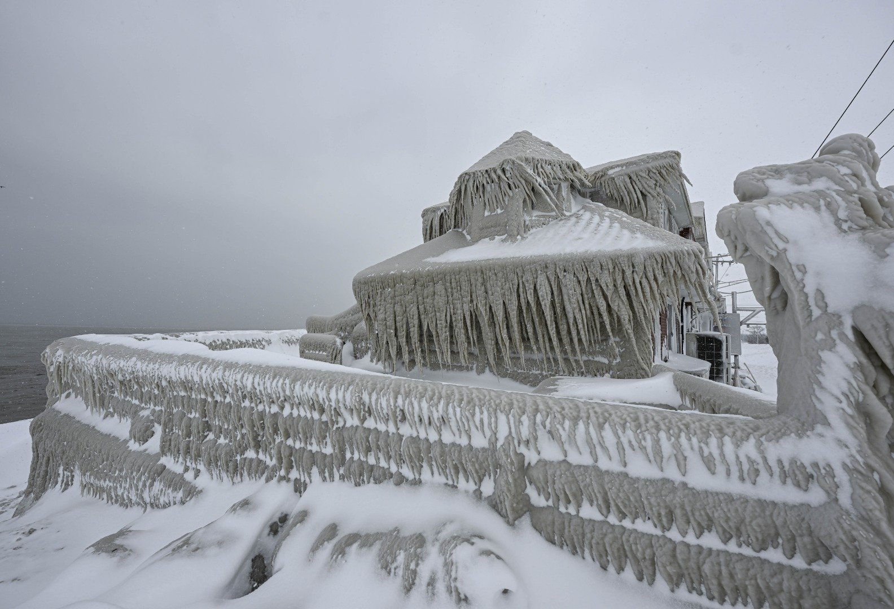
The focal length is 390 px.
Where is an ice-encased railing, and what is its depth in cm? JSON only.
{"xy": [500, 457], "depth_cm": 504.9}
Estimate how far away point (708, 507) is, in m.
4.341
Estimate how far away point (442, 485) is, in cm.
537.4
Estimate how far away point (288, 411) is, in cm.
645.2
